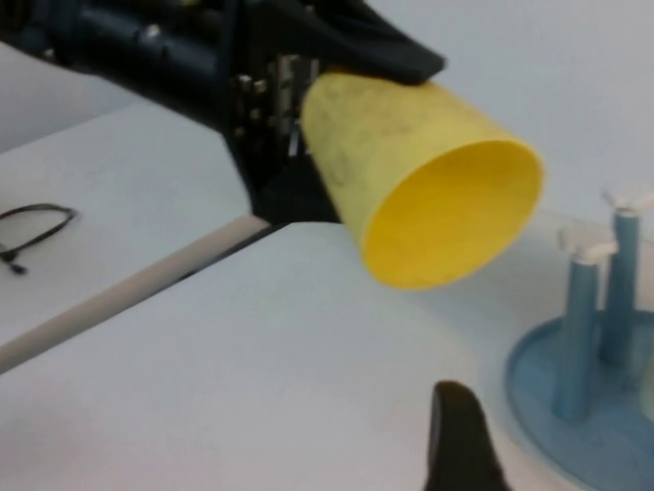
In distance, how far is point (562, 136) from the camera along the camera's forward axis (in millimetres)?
598

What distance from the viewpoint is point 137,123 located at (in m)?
0.996

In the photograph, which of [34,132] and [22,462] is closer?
[22,462]

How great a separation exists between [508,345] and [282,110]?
0.300 meters

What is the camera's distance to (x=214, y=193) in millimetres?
778

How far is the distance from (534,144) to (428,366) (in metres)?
0.277

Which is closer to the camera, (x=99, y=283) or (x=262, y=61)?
(x=262, y=61)

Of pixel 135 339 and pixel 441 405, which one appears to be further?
pixel 135 339

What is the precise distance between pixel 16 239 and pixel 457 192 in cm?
66.6

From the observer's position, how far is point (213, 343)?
1.758 feet

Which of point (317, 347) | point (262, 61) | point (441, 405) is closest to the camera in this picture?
point (441, 405)

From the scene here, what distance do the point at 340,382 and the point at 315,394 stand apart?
2.3cm

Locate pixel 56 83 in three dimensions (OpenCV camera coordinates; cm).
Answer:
(-46.3, -30.1, 109.9)

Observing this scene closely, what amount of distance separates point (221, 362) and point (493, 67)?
39.0 cm

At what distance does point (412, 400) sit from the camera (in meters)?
0.455

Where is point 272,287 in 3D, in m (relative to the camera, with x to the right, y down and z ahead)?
(-0.044, 0.034, 0.591)

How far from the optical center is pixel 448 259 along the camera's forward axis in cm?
22.7

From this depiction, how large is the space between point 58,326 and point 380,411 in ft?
1.130

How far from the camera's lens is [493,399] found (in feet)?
1.469

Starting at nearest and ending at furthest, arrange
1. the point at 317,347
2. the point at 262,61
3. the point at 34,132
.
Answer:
the point at 262,61
the point at 317,347
the point at 34,132

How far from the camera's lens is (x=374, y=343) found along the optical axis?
0.509m

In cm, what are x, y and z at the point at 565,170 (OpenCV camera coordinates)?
(24.4, -8.2, 61.1)

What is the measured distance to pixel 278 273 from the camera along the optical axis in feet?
2.000
